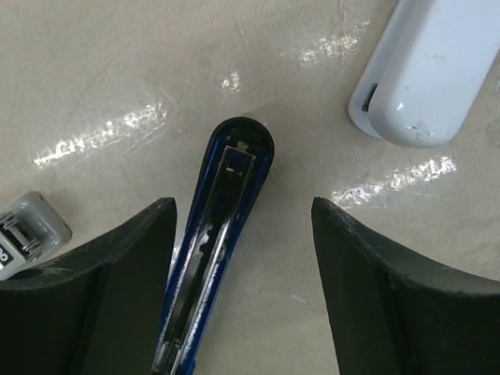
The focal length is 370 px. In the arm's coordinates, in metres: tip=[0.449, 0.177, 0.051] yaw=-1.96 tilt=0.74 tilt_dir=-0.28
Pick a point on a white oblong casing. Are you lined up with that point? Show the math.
White oblong casing: pixel (458, 7)
Where the gripper would land if lowered straight down: (245, 202)
Offset right in the picture ~ 0.072 m
Offset up in the picture ~ 0.073 m
Picture right, in the arm's axes = (cos(yaw), sin(yaw)) = (cos(-1.96), sin(-1.96)) = (-0.379, -0.925)
Picture up, in the arm's axes = (-sin(yaw), cos(yaw)) = (0.925, -0.379)
Move = offset right * picture right + offset up * picture up = 0.072 * (-0.379, -0.925) + 0.073 * (0.925, -0.379) = (0.040, -0.094) m
New position = tip + move = (0.449, 0.177) + (0.040, -0.094) = (0.489, 0.083) m
Length of the move = sqrt(0.040**2 + (-0.094)**2) = 0.102 m
Lined up (within 0.02 m)? 0.102 >= 0.02, so no
